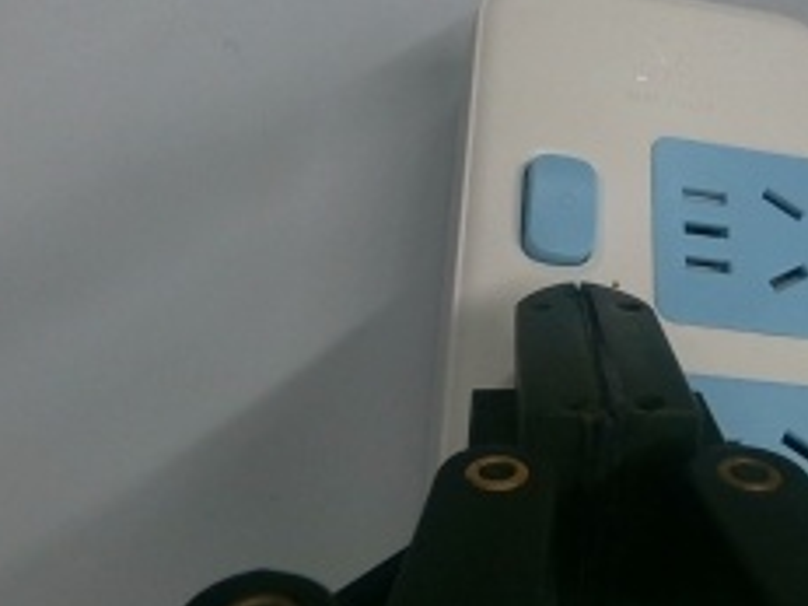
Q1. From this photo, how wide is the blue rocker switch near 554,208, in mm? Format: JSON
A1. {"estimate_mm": 12}

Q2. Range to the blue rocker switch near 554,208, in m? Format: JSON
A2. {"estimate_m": 0.121}

